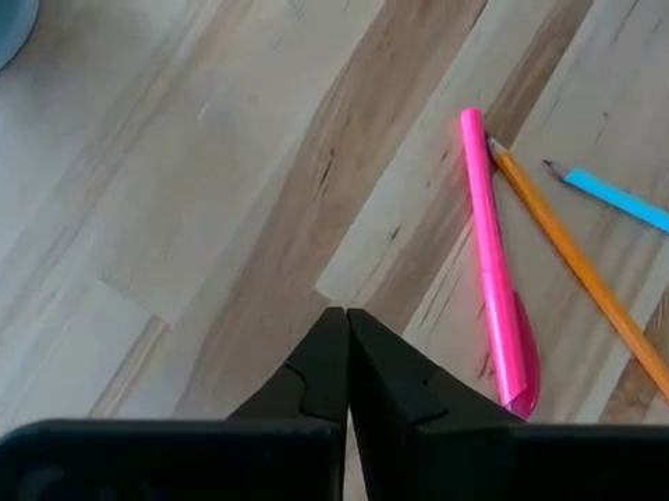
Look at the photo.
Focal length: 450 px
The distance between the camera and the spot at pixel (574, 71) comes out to twenty-two centimetres.
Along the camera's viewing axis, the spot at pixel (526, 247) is twenty-one centimetres out.
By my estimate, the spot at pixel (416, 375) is seven centimetres from the camera.
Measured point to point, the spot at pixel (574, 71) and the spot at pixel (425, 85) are seven centimetres apart.
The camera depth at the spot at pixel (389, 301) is twenty centimetres.
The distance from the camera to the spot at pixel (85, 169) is twenty-one centimetres.
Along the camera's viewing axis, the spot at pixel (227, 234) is twenty-one centimetres out.
